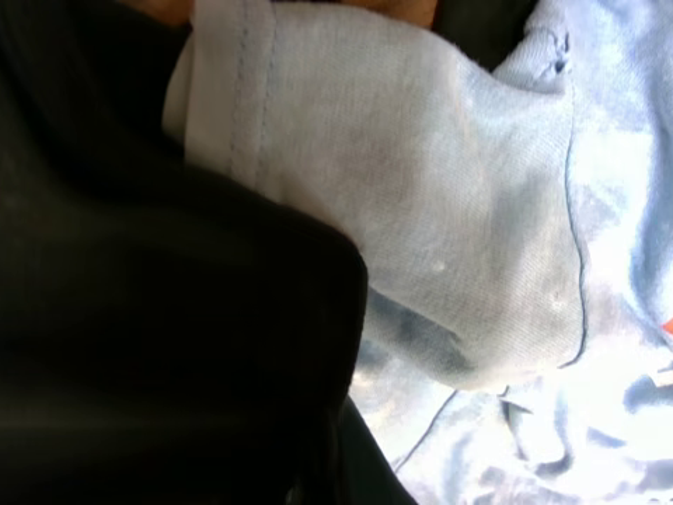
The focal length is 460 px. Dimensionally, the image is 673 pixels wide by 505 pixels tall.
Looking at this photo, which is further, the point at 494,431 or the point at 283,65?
the point at 494,431

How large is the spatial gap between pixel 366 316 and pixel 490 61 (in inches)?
2.84

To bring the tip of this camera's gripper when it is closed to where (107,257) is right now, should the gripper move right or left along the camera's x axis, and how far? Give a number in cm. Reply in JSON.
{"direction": "left", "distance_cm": 5.0}

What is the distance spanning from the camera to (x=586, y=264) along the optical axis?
0.442 feet

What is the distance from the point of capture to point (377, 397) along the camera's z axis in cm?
17.3

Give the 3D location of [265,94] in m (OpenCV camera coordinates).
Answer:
(-0.014, -0.031, 0.087)

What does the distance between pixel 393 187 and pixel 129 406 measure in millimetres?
87

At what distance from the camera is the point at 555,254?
0.127m

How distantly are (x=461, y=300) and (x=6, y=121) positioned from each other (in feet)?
0.359

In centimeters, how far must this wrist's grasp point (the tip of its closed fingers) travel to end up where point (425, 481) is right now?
14.5

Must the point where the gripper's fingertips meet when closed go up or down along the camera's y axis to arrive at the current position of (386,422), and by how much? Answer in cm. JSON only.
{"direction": "down", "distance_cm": 3.4}

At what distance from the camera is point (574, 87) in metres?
0.119

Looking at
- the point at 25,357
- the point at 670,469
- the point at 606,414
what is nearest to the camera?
the point at 25,357

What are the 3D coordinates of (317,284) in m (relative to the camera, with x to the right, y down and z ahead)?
(-0.005, 0.007, 0.107)

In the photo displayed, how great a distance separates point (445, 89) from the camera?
103 millimetres

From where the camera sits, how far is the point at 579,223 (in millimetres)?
135

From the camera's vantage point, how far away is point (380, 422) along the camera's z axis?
0.595ft

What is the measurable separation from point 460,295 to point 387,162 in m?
0.037

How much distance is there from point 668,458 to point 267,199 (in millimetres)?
254

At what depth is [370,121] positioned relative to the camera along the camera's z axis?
0.096 meters

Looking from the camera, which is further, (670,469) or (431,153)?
(670,469)

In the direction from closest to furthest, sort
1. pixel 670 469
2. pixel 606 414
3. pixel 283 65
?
pixel 283 65
pixel 606 414
pixel 670 469

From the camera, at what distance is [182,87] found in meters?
0.087

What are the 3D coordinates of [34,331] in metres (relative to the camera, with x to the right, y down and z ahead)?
(-0.075, 0.020, 0.109)

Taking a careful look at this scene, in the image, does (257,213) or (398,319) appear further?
(398,319)

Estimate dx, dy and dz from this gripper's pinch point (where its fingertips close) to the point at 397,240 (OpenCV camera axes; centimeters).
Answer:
(1.8, -3.7, 0.8)

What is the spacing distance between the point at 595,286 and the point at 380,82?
9.6cm
